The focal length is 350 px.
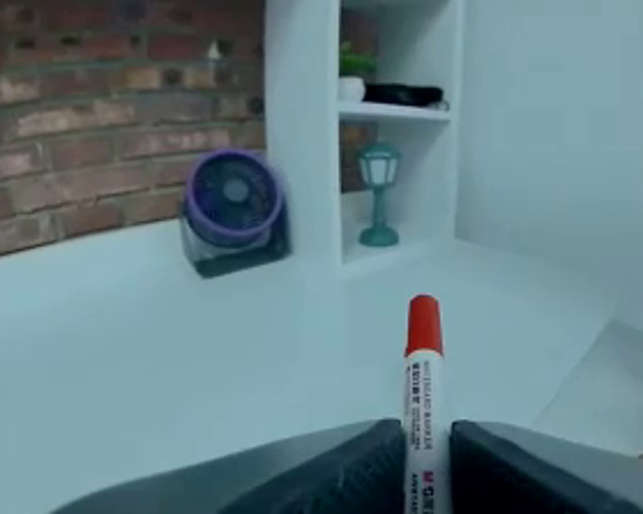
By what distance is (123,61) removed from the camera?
0.56 metres

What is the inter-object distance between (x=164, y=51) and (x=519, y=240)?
0.84 meters

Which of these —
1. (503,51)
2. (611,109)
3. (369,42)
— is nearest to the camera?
(611,109)

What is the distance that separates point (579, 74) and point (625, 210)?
0.30 meters

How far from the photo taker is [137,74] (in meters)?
0.58

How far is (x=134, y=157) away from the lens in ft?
2.06

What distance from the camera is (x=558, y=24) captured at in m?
0.52

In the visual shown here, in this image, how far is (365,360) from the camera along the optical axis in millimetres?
337

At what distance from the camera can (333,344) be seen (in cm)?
37.0

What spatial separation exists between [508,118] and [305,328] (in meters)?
0.65

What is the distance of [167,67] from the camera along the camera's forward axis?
0.61m

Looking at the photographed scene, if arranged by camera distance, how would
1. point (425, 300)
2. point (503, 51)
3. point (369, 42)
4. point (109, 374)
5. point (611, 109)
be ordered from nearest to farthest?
point (425, 300) < point (109, 374) < point (611, 109) < point (503, 51) < point (369, 42)

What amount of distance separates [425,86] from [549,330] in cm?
47.9

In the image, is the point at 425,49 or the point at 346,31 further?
the point at 346,31

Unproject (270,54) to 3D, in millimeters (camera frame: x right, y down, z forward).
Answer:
(-105, -358, 585)

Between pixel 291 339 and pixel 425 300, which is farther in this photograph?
pixel 291 339

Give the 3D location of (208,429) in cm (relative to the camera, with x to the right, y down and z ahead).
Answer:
(-9.6, 13.7, 27.3)

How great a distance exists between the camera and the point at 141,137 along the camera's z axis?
0.62 m

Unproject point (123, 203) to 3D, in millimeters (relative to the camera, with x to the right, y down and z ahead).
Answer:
(-371, -94, 639)

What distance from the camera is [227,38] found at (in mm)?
644

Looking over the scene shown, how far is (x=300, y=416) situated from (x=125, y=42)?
666 millimetres

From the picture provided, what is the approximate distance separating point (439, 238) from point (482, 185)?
238 millimetres
